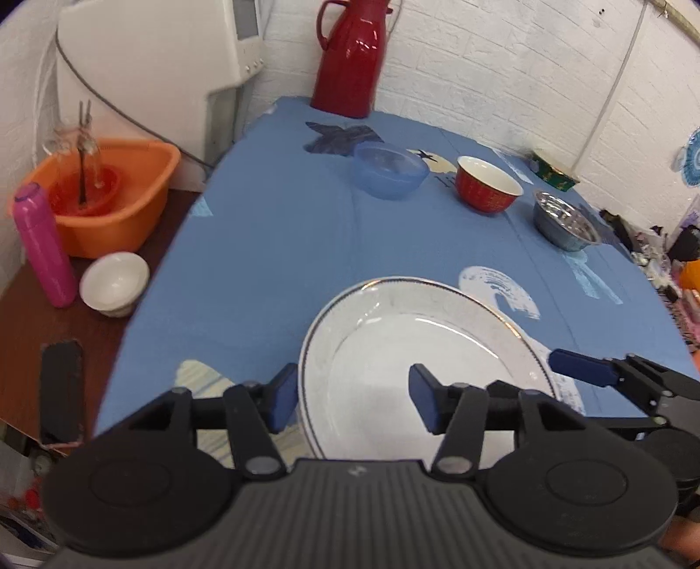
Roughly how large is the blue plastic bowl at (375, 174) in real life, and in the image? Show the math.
Real span: about 8.8 cm
Opposite edges: (353, 160), (420, 184)
Apparent span = sqrt((420 - 353)^2 + (184 - 160)^2) = 71 px
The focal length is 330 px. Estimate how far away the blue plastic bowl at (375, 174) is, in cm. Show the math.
Depth = focal length * real span / apparent span = 330 * 8.8 / 71 = 40.9 cm
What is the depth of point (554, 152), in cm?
80.3
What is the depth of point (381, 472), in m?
0.057
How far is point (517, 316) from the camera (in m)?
0.313
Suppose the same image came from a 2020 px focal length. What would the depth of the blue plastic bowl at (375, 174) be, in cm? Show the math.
Depth = focal length * real span / apparent span = 2020 * 8.8 / 71 = 250.4 cm
